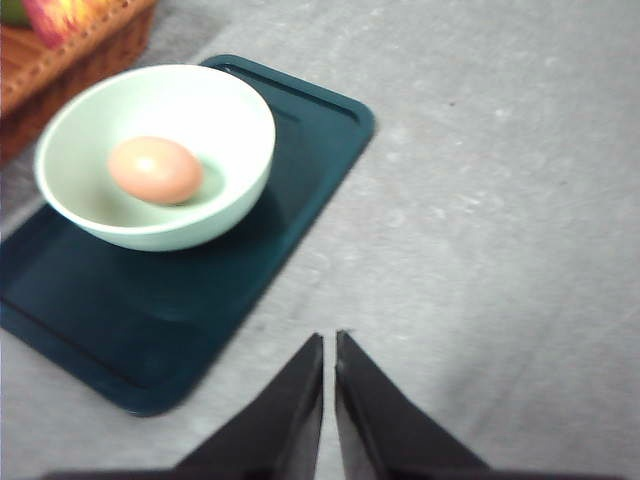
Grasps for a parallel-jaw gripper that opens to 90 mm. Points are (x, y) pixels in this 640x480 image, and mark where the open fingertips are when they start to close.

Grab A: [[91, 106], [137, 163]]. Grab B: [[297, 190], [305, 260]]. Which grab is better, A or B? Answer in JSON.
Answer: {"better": "A", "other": "finger_hits_object"}

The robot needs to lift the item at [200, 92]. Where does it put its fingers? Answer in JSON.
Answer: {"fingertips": [[175, 160], [290, 164]]}

